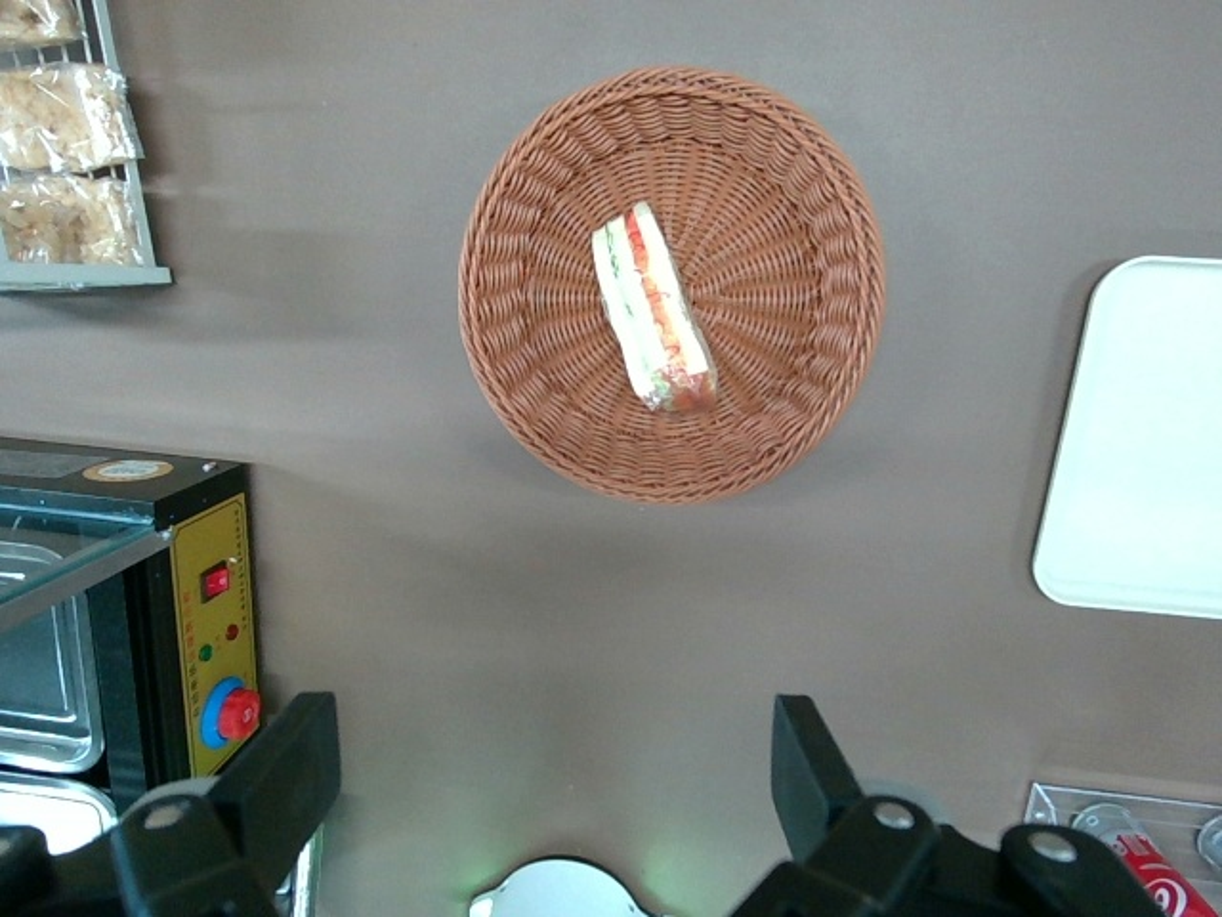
Question: Could you tell me the width of the sandwich? Use centimeters.
Answer: About 5.1 centimetres across.

Question: Judging by the image, how wide do you think the round reddish-brown basket is? Use centimeters.
Answer: 29.2 centimetres

Question: what depth is the round reddish-brown basket at
Use centimeters.
Answer: 53.7 centimetres or so.

Question: What's the range from the camera to the rack? Use centimeters.
Answer: It's roughly 54.9 centimetres from the lens.

Question: What's the camera's distance to the sandwich? Use centimeters.
Answer: Approximately 47.1 centimetres.

Question: What's the distance from my viewpoint to the red button? Use centimeters.
Answer: I'd say 61.3 centimetres.

